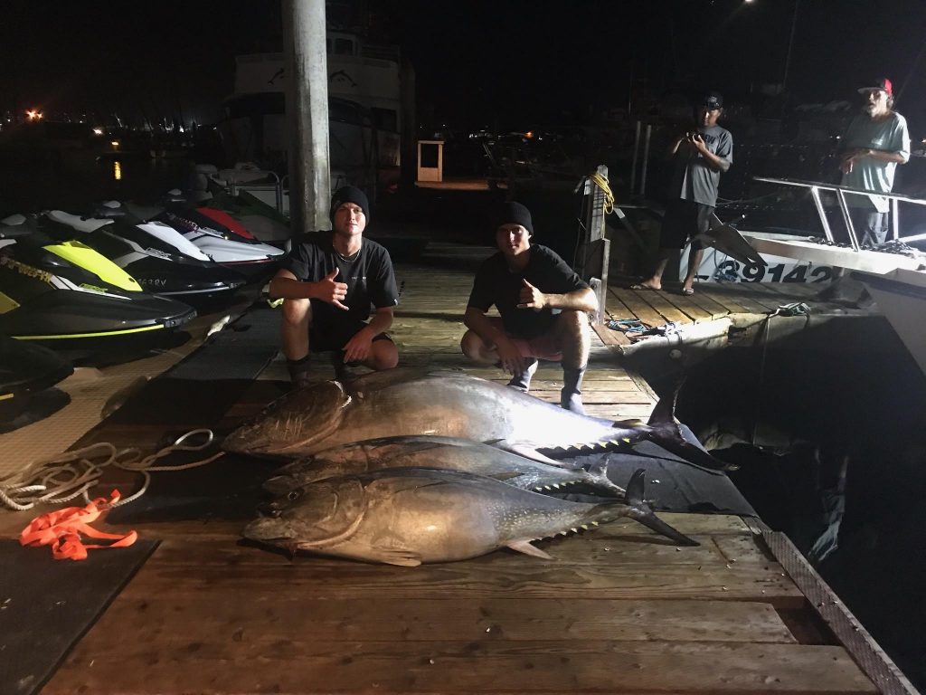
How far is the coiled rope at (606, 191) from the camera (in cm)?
523.0
